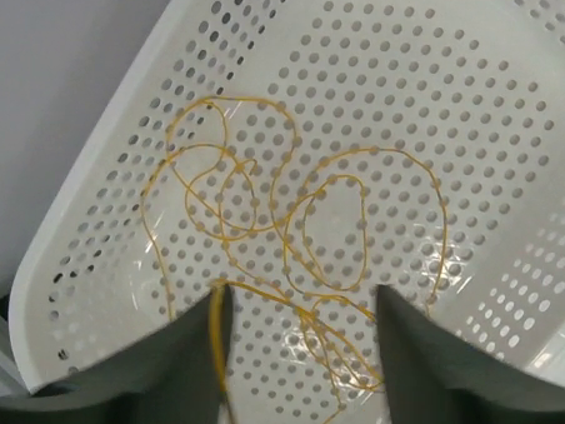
the white perforated plastic basket at (505, 81) depth from viewpoint (m)	0.287
point (203, 63) vs point (110, 407) depth delta (m)	0.217
